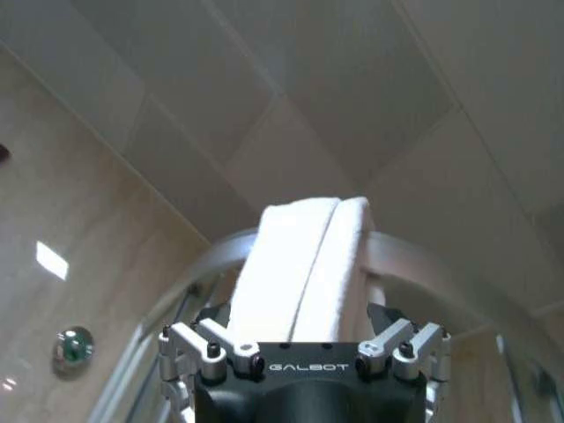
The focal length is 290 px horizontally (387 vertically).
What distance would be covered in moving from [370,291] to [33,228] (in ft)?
3.013

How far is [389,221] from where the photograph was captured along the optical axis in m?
0.840

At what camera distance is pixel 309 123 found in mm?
761

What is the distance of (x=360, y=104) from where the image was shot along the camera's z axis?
2.284 ft

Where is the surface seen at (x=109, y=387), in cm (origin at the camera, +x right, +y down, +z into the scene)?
(-46.8, 34.7, 75.8)

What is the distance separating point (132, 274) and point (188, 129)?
39.6cm

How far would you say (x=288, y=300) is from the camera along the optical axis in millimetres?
309

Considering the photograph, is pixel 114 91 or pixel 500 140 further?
pixel 114 91

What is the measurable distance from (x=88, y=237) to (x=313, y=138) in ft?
2.374

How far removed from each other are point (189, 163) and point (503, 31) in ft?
2.797

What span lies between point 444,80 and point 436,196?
23.7cm

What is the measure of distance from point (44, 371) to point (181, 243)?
472 mm

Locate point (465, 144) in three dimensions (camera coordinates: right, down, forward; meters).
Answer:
(0.426, -0.124, 0.668)

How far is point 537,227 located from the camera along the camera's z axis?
2.353 ft

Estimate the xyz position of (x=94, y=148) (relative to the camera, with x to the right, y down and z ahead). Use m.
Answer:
(-0.658, -0.171, 0.985)

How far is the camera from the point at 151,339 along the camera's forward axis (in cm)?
82.9

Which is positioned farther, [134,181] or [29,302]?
[134,181]

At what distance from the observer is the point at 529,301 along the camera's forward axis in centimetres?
83.2

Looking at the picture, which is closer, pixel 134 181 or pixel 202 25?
pixel 202 25

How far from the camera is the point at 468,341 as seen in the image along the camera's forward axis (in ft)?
3.151

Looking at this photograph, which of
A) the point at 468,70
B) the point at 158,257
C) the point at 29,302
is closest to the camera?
the point at 468,70

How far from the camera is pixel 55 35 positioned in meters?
0.851

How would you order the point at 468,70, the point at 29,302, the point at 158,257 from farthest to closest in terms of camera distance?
the point at 158,257 → the point at 29,302 → the point at 468,70
